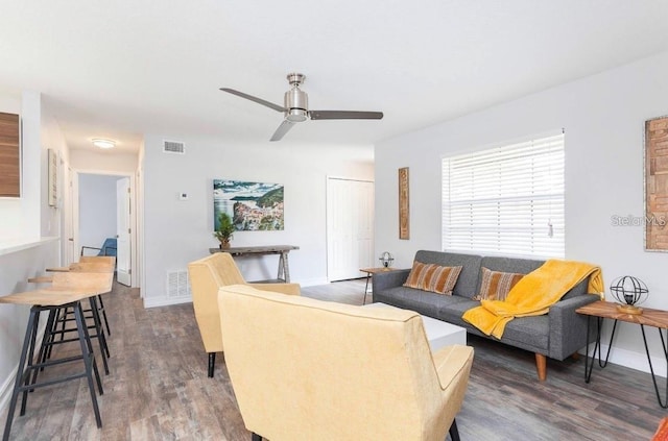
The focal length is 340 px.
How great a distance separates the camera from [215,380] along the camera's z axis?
2.47 m

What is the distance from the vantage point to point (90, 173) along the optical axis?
18.6ft

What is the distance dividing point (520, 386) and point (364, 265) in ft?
15.0

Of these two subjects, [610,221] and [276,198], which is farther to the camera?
[276,198]

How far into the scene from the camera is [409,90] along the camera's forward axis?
3.08 meters

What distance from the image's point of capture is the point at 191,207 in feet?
16.3

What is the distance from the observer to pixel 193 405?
2.14 m

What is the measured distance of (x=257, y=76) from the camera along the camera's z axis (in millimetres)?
2762

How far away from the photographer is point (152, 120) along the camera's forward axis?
3.95 m

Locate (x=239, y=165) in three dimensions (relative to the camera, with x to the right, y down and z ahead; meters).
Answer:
(-1.49, -0.87, 5.35)

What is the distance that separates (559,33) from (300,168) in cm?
430

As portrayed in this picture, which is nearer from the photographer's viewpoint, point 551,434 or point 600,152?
point 551,434

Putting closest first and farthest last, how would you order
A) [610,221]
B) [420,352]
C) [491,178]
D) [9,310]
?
[420,352] < [9,310] < [610,221] < [491,178]

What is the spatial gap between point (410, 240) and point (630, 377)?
2.50 meters

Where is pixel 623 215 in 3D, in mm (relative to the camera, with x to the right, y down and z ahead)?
(2270, -41, 2656)

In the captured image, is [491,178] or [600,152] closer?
[600,152]

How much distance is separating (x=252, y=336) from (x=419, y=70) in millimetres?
2356

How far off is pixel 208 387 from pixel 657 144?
3.68 m

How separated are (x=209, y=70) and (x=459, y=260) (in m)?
3.00

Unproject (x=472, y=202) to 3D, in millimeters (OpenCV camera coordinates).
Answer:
(1559, -200, 3820)

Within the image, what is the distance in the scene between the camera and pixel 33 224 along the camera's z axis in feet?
10.3

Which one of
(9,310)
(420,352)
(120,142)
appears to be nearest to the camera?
(420,352)

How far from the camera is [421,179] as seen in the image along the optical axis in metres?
4.36
